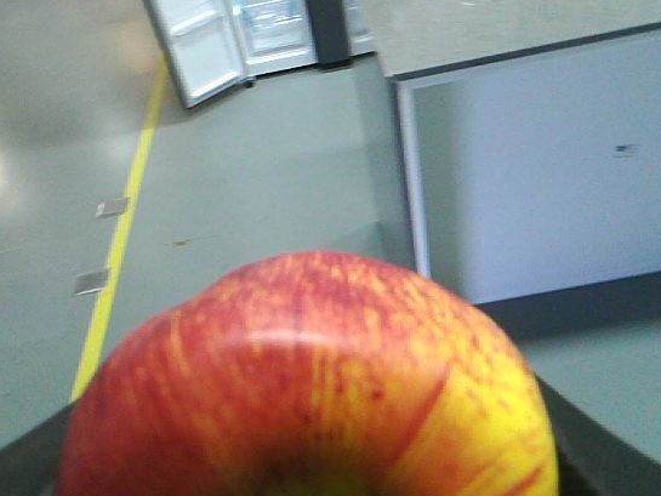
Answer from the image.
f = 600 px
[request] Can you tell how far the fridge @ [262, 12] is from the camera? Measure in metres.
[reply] It's 3.05 metres away.
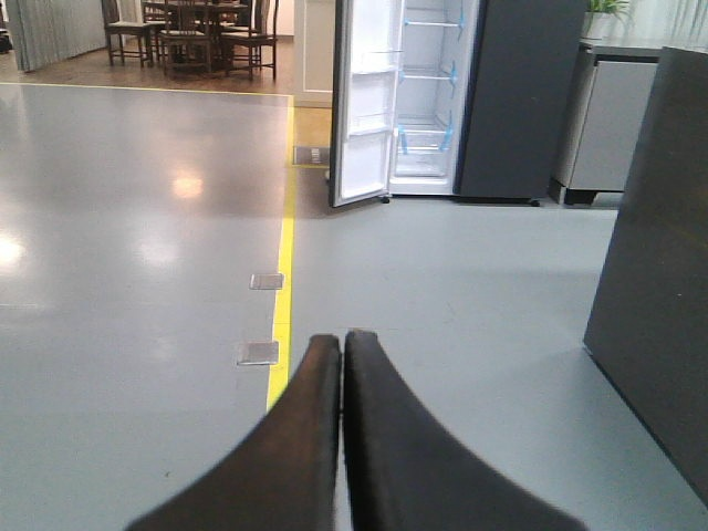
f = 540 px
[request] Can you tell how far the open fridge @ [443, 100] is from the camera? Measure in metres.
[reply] It's 3.00 metres away.
